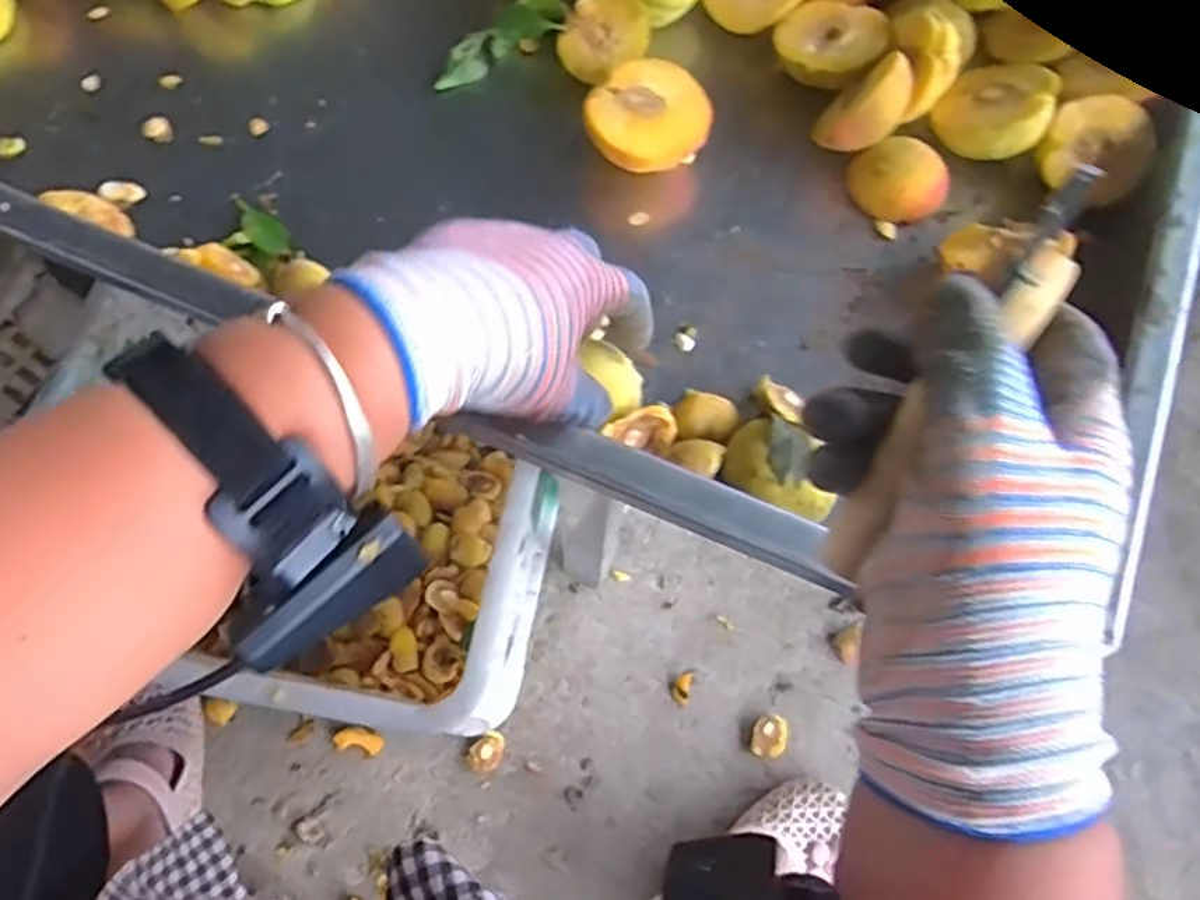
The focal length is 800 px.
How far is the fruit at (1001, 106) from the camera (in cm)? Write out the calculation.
Endpoints: (928, 114), (1054, 113)
Actual span ≈ 7.5 cm
Span in pixels = √((1054 − 928)² + (114 − 113)²) = 126 px
Depth = focal length × actual span ÷ span in pixels = 800 × 7.5 ÷ 126 = 47.6 cm
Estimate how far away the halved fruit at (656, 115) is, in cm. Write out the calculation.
Endpoints: (583, 115), (713, 115)
Actual span ≈ 7.7 cm
Span in pixels = 713 − 583 = 130 px
Depth = focal length × actual span ÷ span in pixels = 800 × 7.7 ÷ 130 = 47.4 cm
